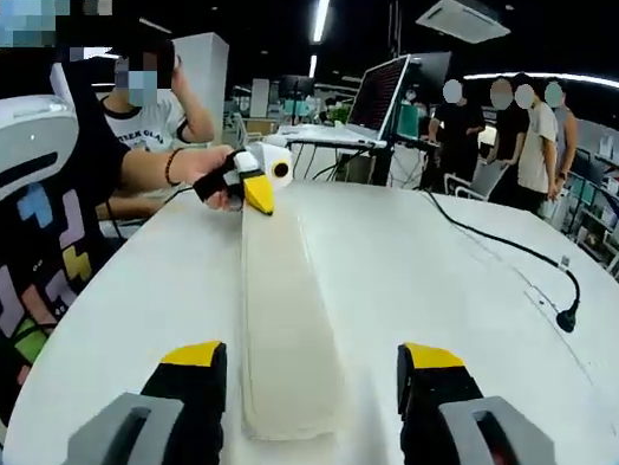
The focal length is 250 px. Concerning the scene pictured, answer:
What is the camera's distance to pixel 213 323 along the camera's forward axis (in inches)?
7.48

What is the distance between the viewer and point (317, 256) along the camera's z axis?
11.98 inches

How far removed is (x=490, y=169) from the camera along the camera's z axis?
1637mm

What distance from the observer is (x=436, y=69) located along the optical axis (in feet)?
4.270

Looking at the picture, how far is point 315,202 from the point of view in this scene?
47.6 centimetres

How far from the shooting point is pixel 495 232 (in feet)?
1.484

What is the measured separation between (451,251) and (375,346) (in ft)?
0.815

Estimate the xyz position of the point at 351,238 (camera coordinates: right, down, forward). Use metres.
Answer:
(0.061, 0.009, 0.356)

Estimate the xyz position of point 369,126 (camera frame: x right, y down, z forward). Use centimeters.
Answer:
(16.0, -28.8, 61.6)

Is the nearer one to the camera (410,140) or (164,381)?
(164,381)

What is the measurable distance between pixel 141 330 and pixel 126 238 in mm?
355

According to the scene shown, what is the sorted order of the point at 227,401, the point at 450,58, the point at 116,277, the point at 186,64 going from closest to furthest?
the point at 227,401
the point at 116,277
the point at 450,58
the point at 186,64

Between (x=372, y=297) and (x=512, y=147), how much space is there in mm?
2071

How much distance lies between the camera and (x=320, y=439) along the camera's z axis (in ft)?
0.369

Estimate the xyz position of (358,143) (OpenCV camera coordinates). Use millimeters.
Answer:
(115, -210, 553)

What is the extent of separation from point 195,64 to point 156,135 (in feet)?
13.506

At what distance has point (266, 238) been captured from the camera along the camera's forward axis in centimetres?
23.2

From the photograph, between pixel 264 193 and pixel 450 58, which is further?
pixel 450 58

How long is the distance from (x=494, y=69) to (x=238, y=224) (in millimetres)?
4686

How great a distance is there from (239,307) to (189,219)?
8.35 inches

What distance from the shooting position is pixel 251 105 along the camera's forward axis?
15.158 feet

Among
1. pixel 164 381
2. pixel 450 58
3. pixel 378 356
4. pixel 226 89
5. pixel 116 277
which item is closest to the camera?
pixel 164 381

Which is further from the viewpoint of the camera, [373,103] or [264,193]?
[373,103]
